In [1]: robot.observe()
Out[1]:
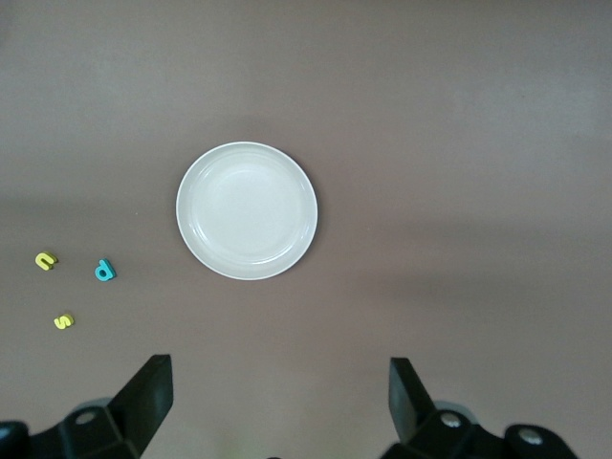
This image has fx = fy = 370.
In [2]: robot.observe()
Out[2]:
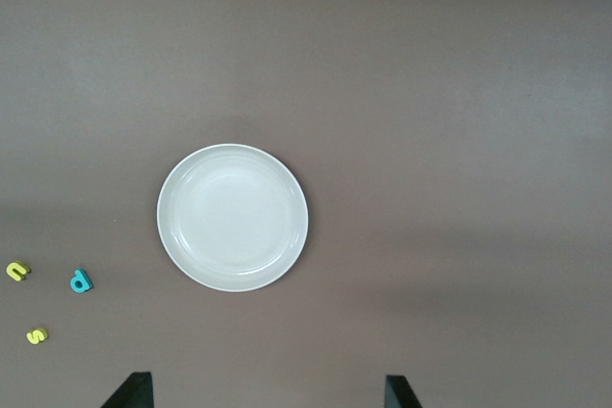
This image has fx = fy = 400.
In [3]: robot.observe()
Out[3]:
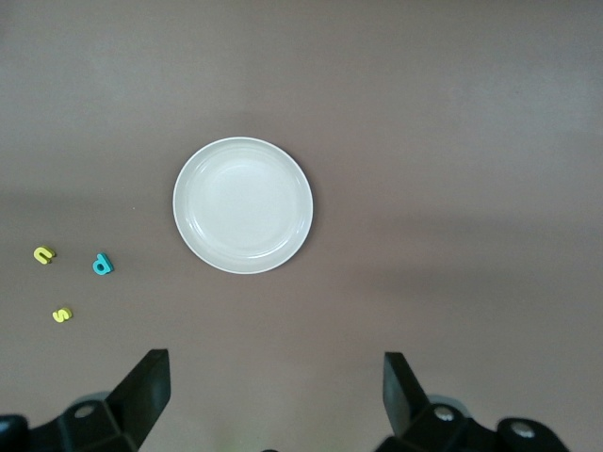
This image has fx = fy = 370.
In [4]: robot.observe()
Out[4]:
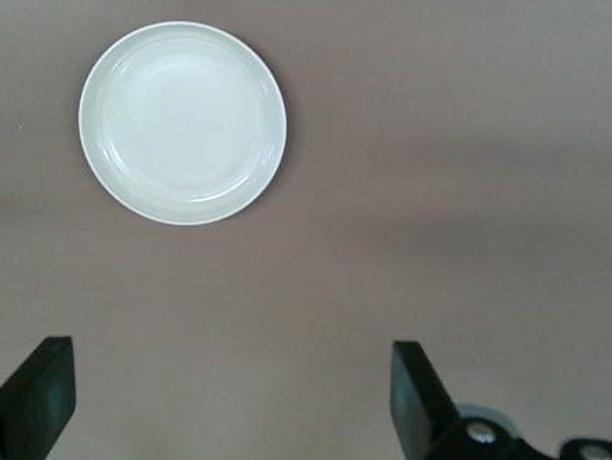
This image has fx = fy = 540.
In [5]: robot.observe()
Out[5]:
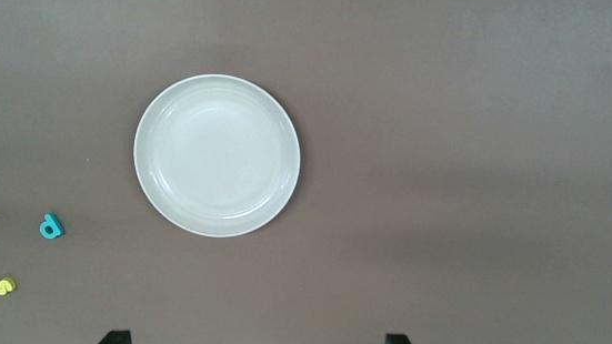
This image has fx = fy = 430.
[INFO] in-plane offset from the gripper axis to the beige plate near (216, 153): Left 0.077 meters, up 0.058 meters
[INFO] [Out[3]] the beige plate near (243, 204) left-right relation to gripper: Left
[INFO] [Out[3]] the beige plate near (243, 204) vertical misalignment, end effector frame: Up 0.049 meters
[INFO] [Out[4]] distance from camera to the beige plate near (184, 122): 0.540 meters
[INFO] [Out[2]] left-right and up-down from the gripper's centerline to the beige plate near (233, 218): Left 0.074 meters, up 0.045 meters
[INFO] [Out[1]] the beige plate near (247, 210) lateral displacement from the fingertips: Left 0.075 meters
